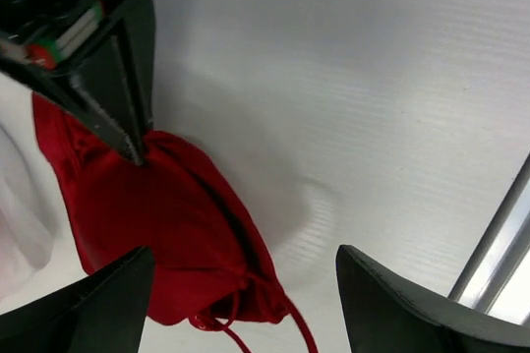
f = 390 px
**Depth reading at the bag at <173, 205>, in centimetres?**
Looks like 19.7 cm.

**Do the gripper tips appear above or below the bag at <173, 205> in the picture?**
In the picture, the gripper tips are below the bag at <173, 205>.

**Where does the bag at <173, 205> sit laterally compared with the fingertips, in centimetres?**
Estimate: 3.6 cm to the left.

